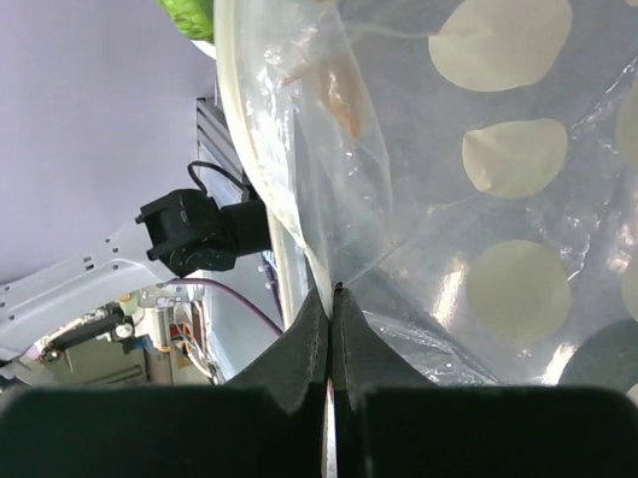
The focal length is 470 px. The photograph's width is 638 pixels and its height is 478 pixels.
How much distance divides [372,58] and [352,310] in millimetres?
220

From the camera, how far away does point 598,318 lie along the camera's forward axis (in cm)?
24.6

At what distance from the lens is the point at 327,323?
11.2 centimetres

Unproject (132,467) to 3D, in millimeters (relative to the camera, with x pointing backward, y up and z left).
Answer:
(-31, -15, 12)

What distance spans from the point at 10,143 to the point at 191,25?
42.0 cm

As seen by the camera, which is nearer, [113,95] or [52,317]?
[52,317]

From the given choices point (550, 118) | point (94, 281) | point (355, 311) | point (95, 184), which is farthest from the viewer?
point (95, 184)

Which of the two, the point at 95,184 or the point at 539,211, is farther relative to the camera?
the point at 95,184

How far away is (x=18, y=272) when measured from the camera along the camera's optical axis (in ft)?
2.547

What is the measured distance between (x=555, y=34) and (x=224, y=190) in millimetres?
566

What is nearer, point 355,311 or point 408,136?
point 355,311

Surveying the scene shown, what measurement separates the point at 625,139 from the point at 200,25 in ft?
1.095

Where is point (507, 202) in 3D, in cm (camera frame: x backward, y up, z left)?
(-27.7, 2.2, -11.3)

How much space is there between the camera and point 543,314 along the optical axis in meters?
0.271

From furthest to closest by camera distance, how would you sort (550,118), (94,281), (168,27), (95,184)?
(95,184)
(168,27)
(94,281)
(550,118)

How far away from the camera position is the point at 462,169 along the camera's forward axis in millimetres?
290

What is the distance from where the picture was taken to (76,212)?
769 millimetres

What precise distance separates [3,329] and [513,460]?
0.555 m

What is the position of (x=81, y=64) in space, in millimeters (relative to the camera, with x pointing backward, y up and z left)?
(-657, 242, 328)

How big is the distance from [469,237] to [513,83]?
0.311 ft

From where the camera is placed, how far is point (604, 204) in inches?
9.32

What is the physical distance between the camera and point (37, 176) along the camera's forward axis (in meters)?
0.710

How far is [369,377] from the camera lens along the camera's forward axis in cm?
7.9
